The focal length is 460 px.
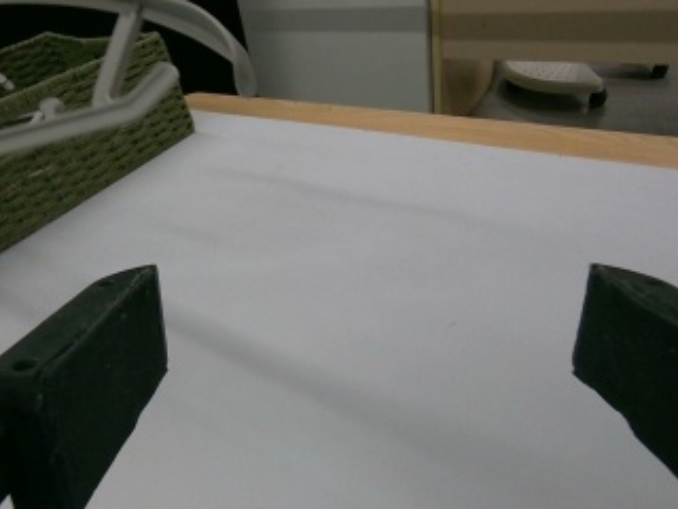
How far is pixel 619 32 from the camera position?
1209mm

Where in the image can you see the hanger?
[39, 119]

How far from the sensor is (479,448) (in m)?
0.22

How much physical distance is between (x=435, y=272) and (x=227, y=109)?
1.477 ft

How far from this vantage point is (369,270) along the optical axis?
13.02 inches

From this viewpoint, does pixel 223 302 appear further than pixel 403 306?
Yes

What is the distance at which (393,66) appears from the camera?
5.026 ft

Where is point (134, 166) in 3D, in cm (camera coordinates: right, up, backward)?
(-23.3, 10.0, -51.7)

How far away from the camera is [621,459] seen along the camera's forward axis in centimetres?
20.8

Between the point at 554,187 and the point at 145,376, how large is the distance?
365mm

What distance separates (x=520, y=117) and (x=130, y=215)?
64.25 inches

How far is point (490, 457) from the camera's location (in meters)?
0.22

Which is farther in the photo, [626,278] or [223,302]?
[223,302]

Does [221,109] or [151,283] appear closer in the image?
[151,283]

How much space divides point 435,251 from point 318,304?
94mm

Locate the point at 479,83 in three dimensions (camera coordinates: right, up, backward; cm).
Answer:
(56.0, 67.9, -184.1)

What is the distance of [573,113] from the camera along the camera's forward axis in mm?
1691

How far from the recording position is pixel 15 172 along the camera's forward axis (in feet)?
1.39
